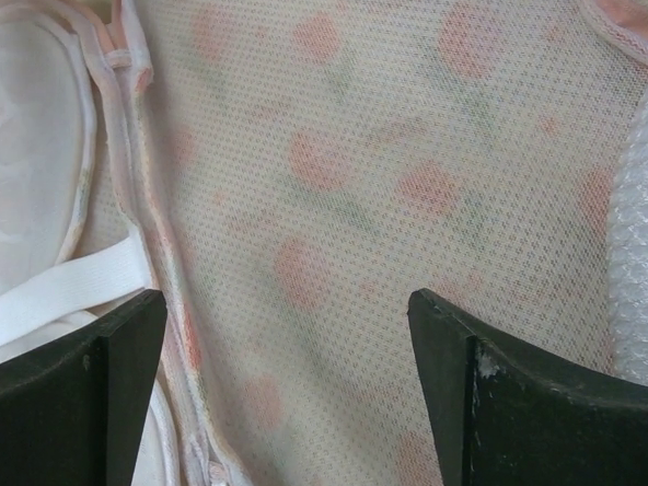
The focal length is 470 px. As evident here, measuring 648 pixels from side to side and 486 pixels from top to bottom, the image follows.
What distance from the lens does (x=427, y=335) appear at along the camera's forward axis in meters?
0.134

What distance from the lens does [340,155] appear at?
0.182 metres

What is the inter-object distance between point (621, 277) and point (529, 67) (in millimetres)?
91

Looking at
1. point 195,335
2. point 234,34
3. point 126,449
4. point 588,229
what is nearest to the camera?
point 126,449

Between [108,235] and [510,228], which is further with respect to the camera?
[108,235]

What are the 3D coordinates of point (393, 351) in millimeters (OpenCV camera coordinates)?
(24, 38, 165)

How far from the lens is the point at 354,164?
18.0 cm

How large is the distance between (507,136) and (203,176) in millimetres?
121

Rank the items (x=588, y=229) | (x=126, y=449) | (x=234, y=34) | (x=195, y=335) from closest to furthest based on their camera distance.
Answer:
(x=126, y=449)
(x=588, y=229)
(x=195, y=335)
(x=234, y=34)

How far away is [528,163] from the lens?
0.159 metres

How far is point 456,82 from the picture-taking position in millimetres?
170

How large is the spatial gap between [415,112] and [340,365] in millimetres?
95

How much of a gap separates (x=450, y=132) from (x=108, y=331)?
128 millimetres

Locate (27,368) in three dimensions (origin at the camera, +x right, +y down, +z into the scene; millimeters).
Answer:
(-54, 23, 81)

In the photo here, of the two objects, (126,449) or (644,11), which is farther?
(644,11)

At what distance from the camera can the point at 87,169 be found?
0.642ft

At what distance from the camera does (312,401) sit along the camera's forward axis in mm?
173

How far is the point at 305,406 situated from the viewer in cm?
17.4

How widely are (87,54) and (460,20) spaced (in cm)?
15.8

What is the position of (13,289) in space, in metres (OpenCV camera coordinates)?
(-0.145, 0.022, 0.209)

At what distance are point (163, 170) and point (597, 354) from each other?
0.174 metres

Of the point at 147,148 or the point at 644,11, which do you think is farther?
the point at 147,148

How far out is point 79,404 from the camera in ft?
0.281
